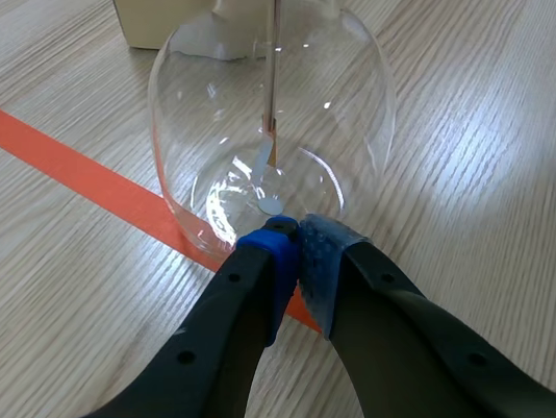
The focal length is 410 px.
If I'm looking through this camera, how far away is the point at (413, 143) in inches? Write numbers in words. Answer: Nine inches
Find which of the point at (401, 106) and the point at (34, 383) lies farther from the camera. Answer: The point at (401, 106)
Which is the far one, the point at (526, 108) or the point at (161, 302)? Answer: The point at (526, 108)
Depth reading at the point at (497, 116) in inches? Write numbers in words. Answer: Nine inches
